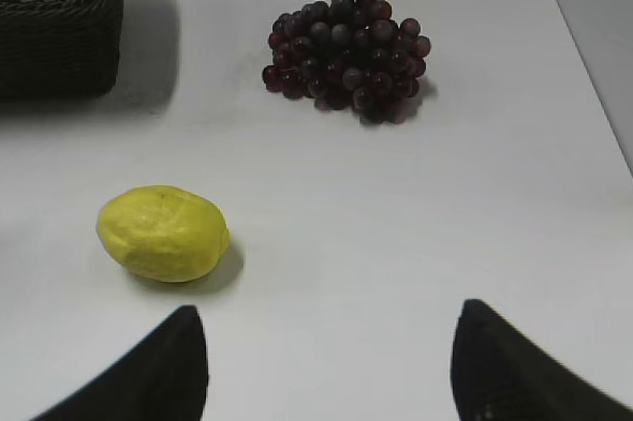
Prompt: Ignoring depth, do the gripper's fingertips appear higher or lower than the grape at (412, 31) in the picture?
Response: lower

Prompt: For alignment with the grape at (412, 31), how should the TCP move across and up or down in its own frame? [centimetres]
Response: right by 7.4 and up by 4.7

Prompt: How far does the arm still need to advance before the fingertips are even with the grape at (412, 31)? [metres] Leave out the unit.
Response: 0.379

